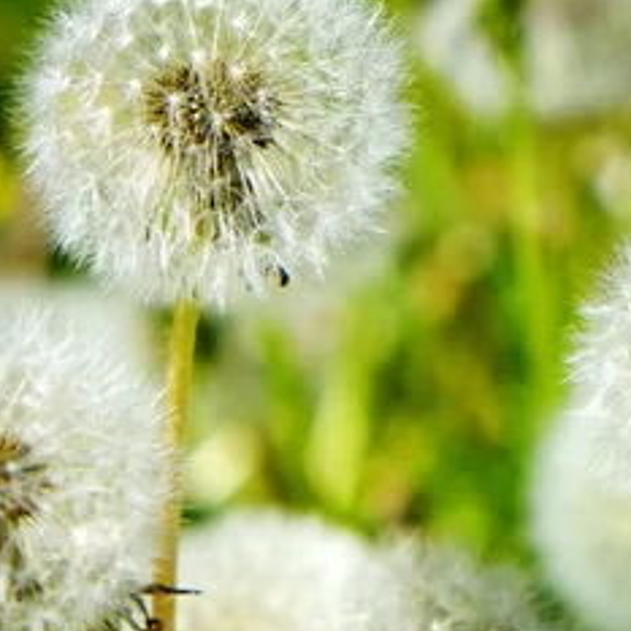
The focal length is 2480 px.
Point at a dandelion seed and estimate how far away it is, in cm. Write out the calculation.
Pixel: (212, 117)
Edge pixels: (33, 188), (396, 47)
Size in the image = sqrt((396 - 33)**2 + (188 - 47)**2) = 389 px
Real size ~ 4.5 cm
Depth = focal length * real size / size in the image = 2480 * 4.5 / 389 = 28.7 cm
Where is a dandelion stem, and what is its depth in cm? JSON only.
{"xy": [171, 534], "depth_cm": 28.3}
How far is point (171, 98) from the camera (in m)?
0.287
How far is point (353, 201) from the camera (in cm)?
29.3
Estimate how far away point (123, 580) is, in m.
0.272
